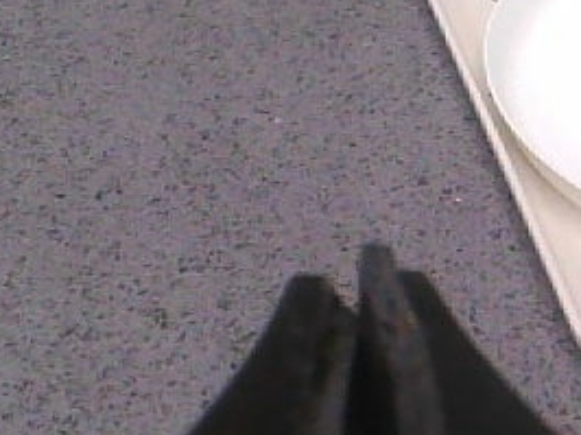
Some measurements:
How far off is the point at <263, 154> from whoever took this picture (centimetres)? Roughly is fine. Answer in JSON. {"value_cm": 39}
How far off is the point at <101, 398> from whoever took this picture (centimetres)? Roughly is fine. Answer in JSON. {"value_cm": 33}
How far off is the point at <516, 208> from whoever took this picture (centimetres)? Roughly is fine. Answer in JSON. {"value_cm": 36}
